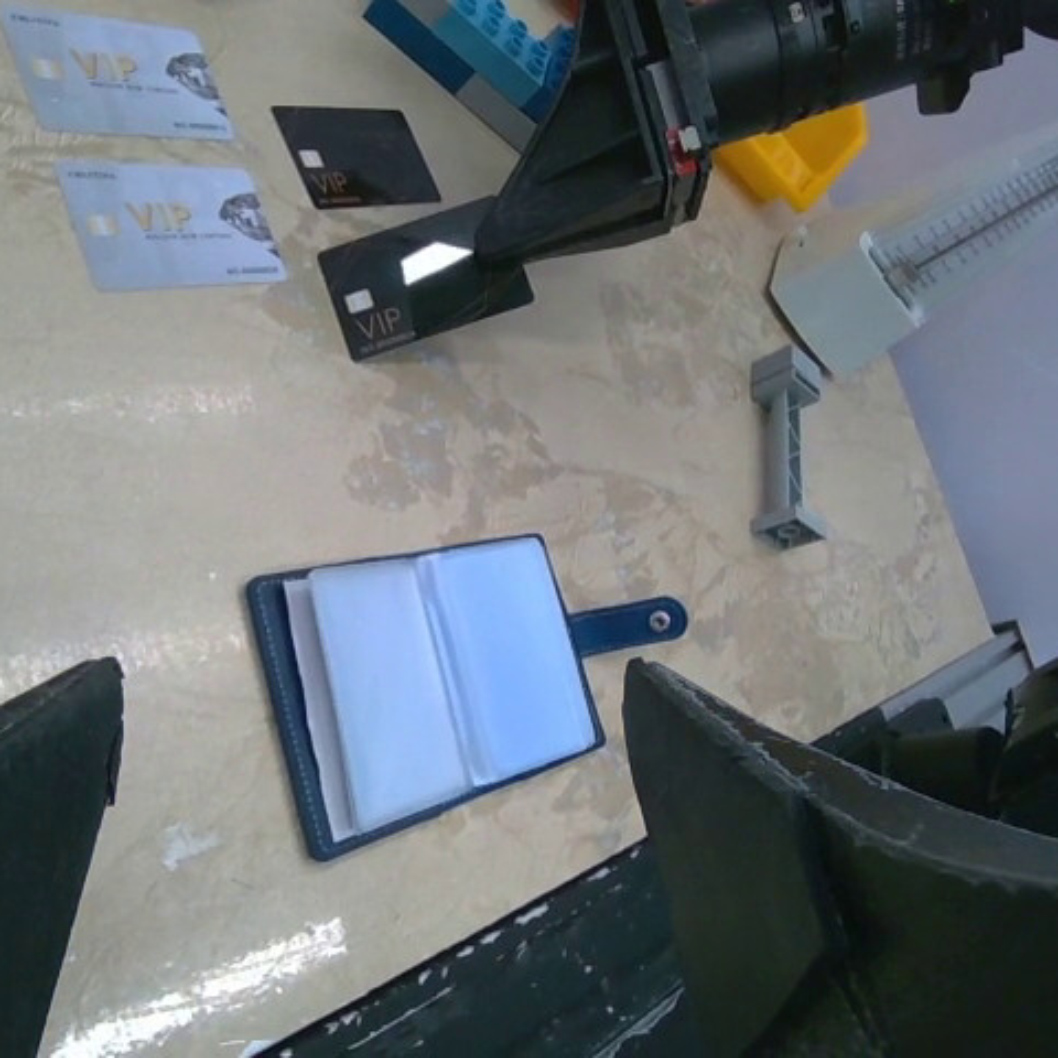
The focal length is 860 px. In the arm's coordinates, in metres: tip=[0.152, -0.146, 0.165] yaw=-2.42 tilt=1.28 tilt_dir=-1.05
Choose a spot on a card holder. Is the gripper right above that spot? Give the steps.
Card holder: pixel (437, 684)
Where the gripper would land: (105, 764)
Error right in the picture ≈ 0.123 m
Error up in the picture ≈ 0.038 m
Picture right, in the arm's axes = (cos(yaw), sin(yaw)) = (cos(-2.42), sin(-2.42)) = (-0.751, -0.661)
Picture up, in the arm's axes = (-sin(yaw), cos(yaw)) = (0.661, -0.751)
Move = error right * picture right + error up * picture up = 0.123 * (-0.751, -0.661) + 0.038 * (0.661, -0.751) = (-0.067, -0.110) m
Target = tip + move = (0.152, -0.146) + (-0.067, -0.110) = (0.085, -0.256) m
Distance to move = sqrt((-0.067)^2 + (-0.110)^2) = 0.129 m
Lined up (within 0.02 m)? 0.129 >= 0.02, so no
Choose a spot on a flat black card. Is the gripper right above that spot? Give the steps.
Flat black card: pixel (355, 157)
Where the gripper would land: (105, 764)
Error right in the picture ≈ 0.079 m
Error up in the picture ≈ 0.290 m
Picture right, in the arm's axes = (cos(yaw), sin(yaw)) = (cos(-2.42), sin(-2.42)) = (-0.751, -0.661)
Picture up, in the arm's axes = (-sin(yaw), cos(yaw)) = (0.661, -0.751)
Move = error right * picture right + error up * picture up = 0.079 * (-0.751, -0.661) + 0.290 * (0.661, -0.751) = (0.132, -0.270) m
Target = tip + move = (0.152, -0.146) + (0.132, -0.270) = (0.284, -0.416) m
Distance to move = sqrt(0.132^2 + (-0.270)^2) = 0.301 m
Lined up (within 0.02 m)? 0.301 >= 0.02, so no
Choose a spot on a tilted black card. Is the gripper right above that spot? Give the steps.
Tilted black card: pixel (422, 283)
Where the gripper would land: (105, 764)
Error right in the picture ≈ 0.101 m
Error up in the picture ≈ 0.211 m
Picture right, in the arm's axes = (cos(yaw), sin(yaw)) = (cos(-2.42), sin(-2.42)) = (-0.751, -0.661)
Picture up, in the arm's axes = (-sin(yaw), cos(yaw)) = (0.661, -0.751)
Move = error right * picture right + error up * picture up = 0.101 * (-0.751, -0.661) + 0.211 * (0.661, -0.751) = (0.064, -0.225) m
Target = tip + move = (0.152, -0.146) + (0.064, -0.225) = (0.216, -0.371) m
Distance to move = sqrt(0.064^2 + (-0.225)^2) = 0.234 m
Lined up (within 0.02 m)? 0.234 >= 0.02, so no
